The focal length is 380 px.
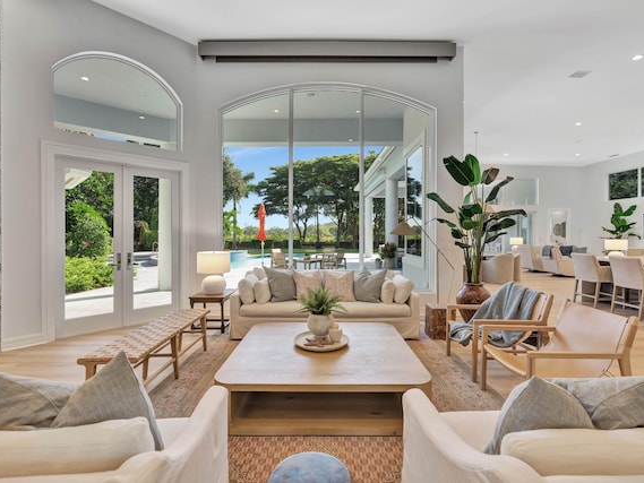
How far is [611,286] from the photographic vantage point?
689 cm

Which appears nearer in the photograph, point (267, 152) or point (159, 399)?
point (159, 399)

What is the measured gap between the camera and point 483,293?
4.48 metres

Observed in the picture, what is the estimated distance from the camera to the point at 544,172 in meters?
13.9

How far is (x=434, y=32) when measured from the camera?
5.23 metres

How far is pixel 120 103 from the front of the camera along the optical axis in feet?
16.9

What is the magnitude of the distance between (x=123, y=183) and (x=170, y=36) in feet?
7.45

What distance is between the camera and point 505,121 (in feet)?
28.7

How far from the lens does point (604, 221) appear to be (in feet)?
42.1

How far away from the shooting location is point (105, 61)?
16.5 ft

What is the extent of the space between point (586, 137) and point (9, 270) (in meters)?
12.4

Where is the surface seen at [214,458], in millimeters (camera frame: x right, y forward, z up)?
(-435, 1513, -877)

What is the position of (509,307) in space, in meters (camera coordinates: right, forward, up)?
(1.77, 3.55, -0.62)

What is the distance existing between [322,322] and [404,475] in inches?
56.4

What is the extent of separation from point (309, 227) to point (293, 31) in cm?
286

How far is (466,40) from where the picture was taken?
211 inches

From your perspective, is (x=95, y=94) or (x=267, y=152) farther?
(x=267, y=152)

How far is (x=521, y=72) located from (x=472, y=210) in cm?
329

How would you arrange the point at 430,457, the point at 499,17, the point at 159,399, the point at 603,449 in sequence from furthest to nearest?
1. the point at 499,17
2. the point at 159,399
3. the point at 430,457
4. the point at 603,449

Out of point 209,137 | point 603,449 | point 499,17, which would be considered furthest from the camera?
point 209,137

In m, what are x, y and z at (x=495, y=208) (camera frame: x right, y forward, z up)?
(6.24, 13.56, 1.19)

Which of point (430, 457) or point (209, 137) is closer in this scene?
point (430, 457)

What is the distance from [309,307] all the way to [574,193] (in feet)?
47.6
